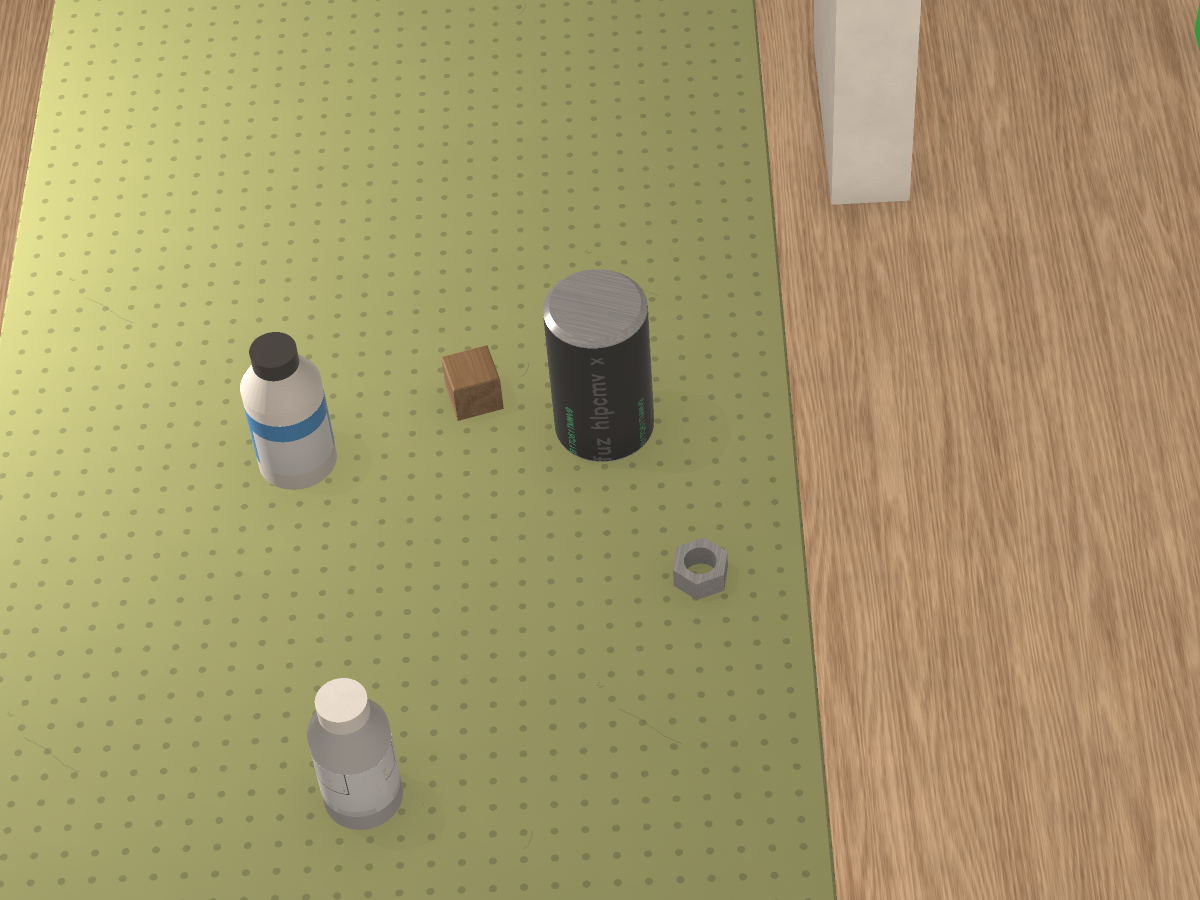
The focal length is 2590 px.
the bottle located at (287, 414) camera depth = 164 centimeters
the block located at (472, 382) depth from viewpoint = 170 centimeters
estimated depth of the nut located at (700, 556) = 164 centimeters
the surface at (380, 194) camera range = 186 centimeters
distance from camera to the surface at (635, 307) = 162 centimeters
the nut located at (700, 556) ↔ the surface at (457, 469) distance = 18 centimeters
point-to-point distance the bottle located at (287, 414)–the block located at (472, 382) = 13 centimeters
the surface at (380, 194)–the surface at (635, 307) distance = 32 centimeters
